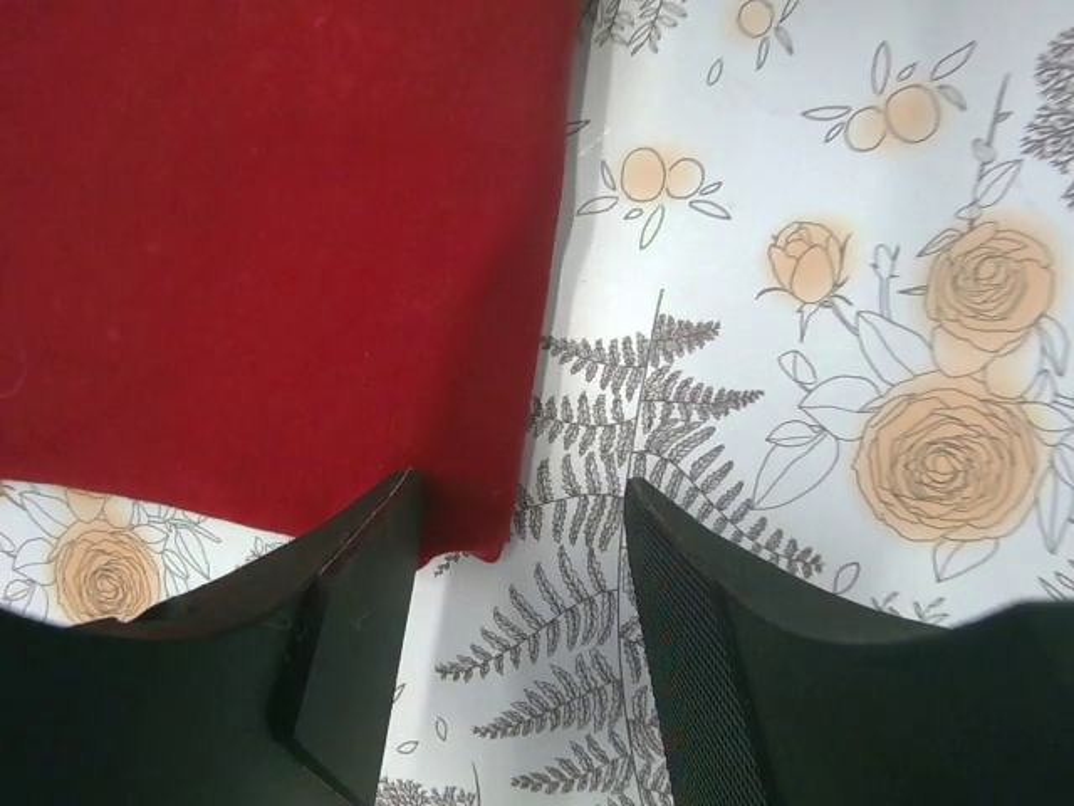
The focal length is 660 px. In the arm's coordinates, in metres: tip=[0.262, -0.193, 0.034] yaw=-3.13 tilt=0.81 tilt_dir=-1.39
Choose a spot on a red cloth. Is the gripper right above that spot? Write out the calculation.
Red cloth: pixel (277, 222)
Going straight down, the gripper lands at: (534, 471)
Gap right in the image ≈ -0.066 m
Gap up in the image ≈ 0.064 m
Image right, in the arm's axes = (cos(yaw), sin(yaw)) = (cos(-3.13), sin(-3.13)) = (-1.000, -0.012)
Image up, in the arm's axes = (-sin(yaw), cos(yaw)) = (0.012, -1.000)
Move = gap right × image right + gap up × image up = -0.066 × (-1.000, -0.012) + 0.064 × (0.012, -1.000) = (0.067, -0.063) m
Goal = tip + move = (0.262, -0.193) + (0.067, -0.063) = (0.329, -0.256) m
Distance to move = √(0.067² + (-0.063)²) = 0.092 m
Lined up (within 0.02 m)? 0.092 ≥ 0.02, so no
